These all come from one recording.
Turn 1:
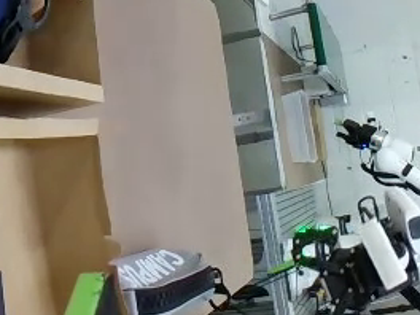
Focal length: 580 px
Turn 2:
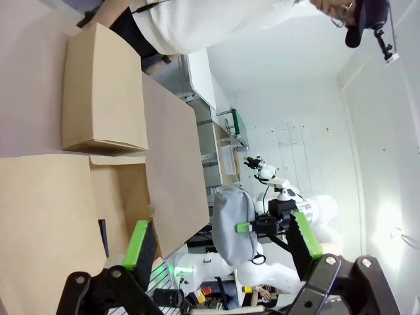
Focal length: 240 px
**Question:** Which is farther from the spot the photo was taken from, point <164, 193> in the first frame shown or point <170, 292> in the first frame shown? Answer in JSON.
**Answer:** {"value": "point <164, 193> in the first frame shown"}

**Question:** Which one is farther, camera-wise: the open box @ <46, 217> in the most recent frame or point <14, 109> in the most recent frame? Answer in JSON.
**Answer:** {"value": "point <14, 109> in the most recent frame"}

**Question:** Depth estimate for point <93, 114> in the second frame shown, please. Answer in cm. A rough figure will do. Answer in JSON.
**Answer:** {"value_cm": 36}

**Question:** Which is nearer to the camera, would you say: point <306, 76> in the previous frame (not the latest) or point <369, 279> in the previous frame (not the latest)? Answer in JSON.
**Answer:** {"value": "point <369, 279> in the previous frame (not the latest)"}

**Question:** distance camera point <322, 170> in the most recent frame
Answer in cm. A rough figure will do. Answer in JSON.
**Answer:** {"value_cm": 307}

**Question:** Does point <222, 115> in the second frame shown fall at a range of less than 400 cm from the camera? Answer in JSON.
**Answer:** {"value": true}

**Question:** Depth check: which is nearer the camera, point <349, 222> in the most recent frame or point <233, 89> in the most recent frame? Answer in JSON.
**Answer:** {"value": "point <349, 222> in the most recent frame"}

